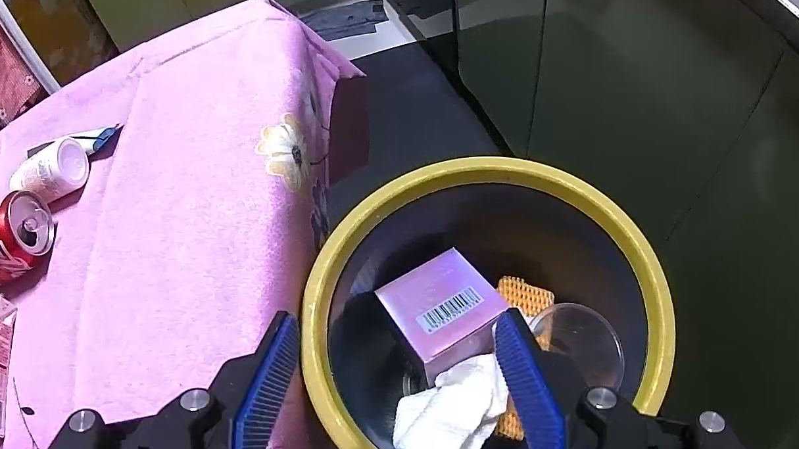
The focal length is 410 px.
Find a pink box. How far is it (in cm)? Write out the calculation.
Pixel: (444, 305)
Opposite edges: (422, 265), (474, 355)
Apparent span = sqrt((474 - 422)**2 + (355 - 265)**2) = 104 px
Actual span ~ 8.1 cm
Depth = focal length * actual span / apparent span = 410 * 8.1 / 104 = 31.9 cm
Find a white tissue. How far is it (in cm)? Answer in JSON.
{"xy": [444, 424], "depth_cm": 22.2}
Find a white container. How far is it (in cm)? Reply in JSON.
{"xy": [53, 171], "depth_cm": 24.1}
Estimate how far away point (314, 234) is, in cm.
28.4
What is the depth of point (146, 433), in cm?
6.6
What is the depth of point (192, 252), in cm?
22.0
